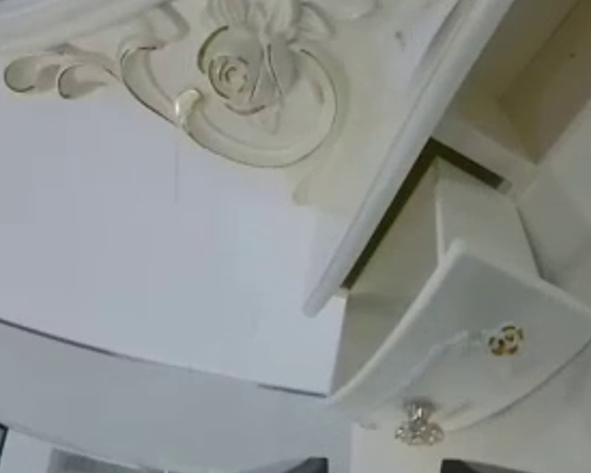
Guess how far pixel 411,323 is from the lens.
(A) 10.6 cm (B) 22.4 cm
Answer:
A
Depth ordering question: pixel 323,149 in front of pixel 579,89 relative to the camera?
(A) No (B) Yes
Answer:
A
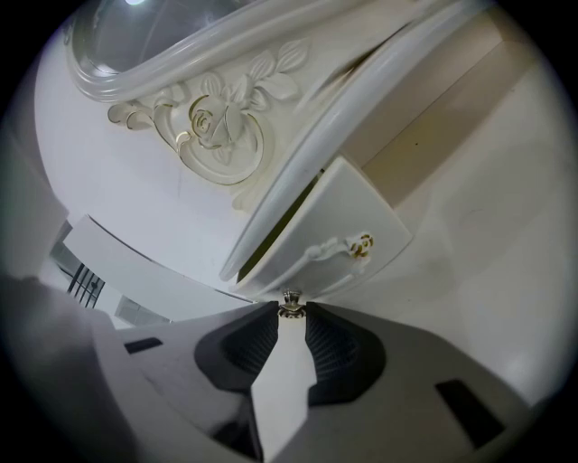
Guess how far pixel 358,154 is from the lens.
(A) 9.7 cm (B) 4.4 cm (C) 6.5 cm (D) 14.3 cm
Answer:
D
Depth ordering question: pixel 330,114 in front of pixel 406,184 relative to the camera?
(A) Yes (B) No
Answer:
A
